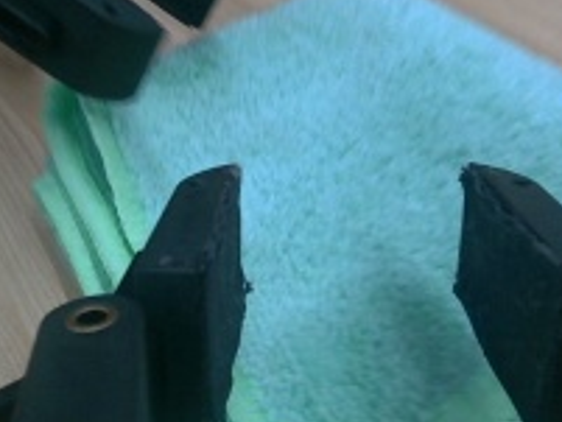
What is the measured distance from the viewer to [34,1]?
120mm

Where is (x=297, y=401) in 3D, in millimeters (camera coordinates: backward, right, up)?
(-100, 3, -31)

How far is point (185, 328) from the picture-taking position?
0.071 m

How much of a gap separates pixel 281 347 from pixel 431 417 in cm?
2.7

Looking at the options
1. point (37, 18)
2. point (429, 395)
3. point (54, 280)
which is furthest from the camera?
point (54, 280)

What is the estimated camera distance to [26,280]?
0.547 ft

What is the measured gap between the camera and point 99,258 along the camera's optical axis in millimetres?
140

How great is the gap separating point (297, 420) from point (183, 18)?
11.1 cm

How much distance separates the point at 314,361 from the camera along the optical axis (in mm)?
104

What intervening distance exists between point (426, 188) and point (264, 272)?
0.130 ft

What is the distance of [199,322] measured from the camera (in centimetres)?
7.1

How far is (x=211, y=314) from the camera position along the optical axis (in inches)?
2.83

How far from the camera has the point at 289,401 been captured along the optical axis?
0.328 feet

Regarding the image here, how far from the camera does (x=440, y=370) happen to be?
3.97 inches

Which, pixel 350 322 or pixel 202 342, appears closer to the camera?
pixel 202 342

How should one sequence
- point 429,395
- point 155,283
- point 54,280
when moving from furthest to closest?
point 54,280 > point 429,395 > point 155,283

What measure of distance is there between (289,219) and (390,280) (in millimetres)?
28

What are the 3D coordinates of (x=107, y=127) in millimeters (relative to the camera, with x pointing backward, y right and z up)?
(-149, -42, 21)

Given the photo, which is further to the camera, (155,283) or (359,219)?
(359,219)

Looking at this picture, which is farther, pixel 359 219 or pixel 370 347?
pixel 359 219

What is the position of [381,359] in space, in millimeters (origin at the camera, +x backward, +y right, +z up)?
(-104, 17, -25)

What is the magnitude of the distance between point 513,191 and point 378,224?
1.75 inches
